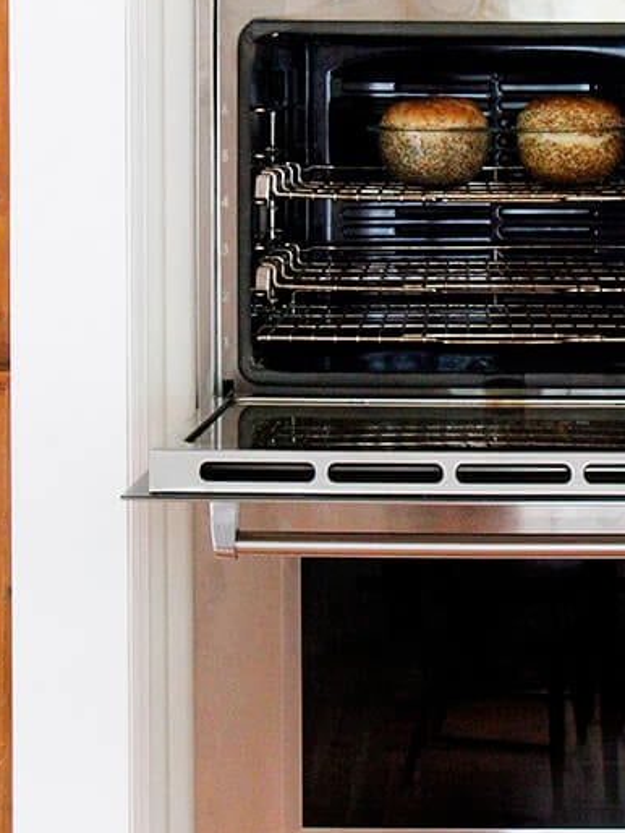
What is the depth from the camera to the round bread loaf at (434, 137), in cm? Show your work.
Opposite edges: (378, 142), (489, 142)
Real size across the line of sight ~ 12.0 cm
Size in pixels = 489 - 378 = 111 px
Focal length ~ 1500 px
Distance from the camera = focal length * real size / size in pixels = 1500 * 12.0 / 111 = 162.2 cm
